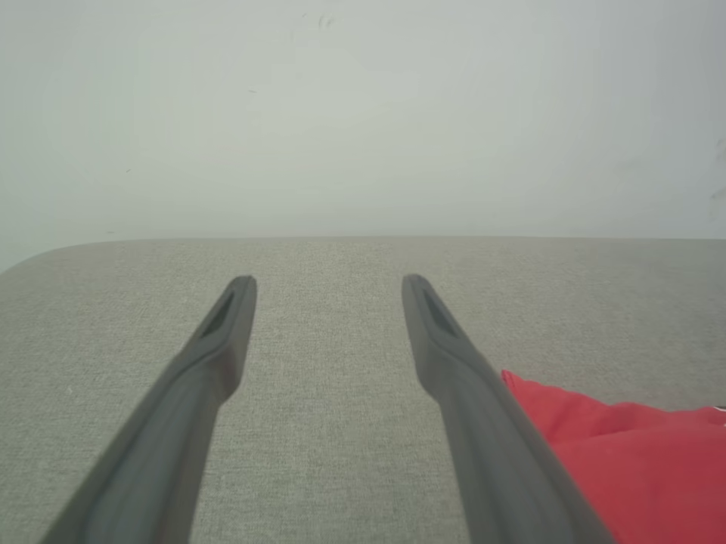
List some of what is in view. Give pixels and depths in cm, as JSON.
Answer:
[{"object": "garment", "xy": [676, 468], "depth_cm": 18.6}]

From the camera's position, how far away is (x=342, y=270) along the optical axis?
0.399 m

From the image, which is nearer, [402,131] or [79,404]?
[79,404]

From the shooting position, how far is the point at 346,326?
1.037 ft

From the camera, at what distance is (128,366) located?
26.7 cm

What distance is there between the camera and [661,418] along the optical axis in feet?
0.760

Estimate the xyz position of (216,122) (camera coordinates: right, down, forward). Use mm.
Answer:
(-227, -233, 553)

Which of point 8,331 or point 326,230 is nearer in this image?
point 8,331

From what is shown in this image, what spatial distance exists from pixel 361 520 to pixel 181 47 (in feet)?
1.965

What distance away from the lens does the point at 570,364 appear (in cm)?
29.1

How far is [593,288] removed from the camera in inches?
15.15

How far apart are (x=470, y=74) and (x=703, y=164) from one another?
1.521 ft

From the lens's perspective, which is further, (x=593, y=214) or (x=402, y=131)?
(x=593, y=214)

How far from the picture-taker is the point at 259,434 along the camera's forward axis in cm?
22.8

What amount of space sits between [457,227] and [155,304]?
51.6 cm

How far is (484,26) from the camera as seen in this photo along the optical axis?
0.517 m

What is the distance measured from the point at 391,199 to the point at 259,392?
45.7cm

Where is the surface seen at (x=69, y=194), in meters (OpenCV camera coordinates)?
(-0.501, -0.133, 0.592)
